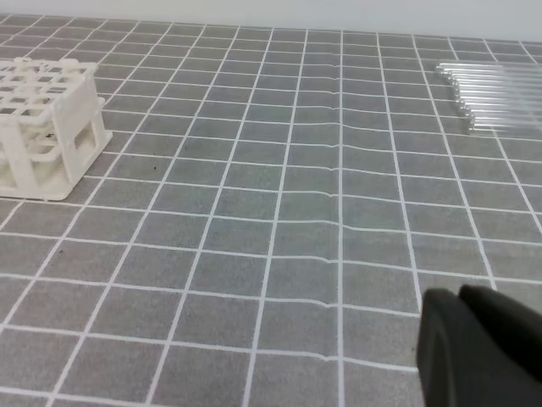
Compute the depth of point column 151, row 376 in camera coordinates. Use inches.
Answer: 10.3in
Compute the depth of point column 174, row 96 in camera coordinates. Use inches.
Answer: 20.9in
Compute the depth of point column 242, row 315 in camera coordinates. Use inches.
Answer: 11.6in
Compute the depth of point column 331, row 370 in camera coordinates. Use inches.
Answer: 10.4in
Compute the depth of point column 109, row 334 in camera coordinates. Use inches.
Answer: 11.2in
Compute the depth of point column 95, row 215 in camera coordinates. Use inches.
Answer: 14.5in
